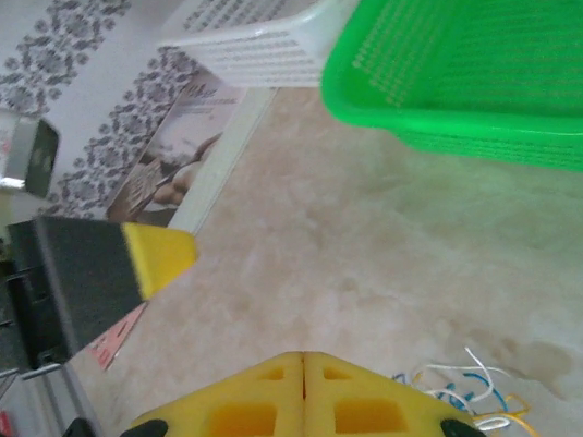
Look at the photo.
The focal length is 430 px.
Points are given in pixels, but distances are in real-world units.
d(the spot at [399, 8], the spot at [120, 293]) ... 34 centimeters
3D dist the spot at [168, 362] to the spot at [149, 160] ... 29 centimeters
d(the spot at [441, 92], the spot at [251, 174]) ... 23 centimeters
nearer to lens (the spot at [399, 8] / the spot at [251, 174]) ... the spot at [399, 8]
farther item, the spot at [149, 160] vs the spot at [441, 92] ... the spot at [149, 160]
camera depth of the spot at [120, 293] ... 18 centimeters
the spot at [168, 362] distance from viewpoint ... 44 centimeters
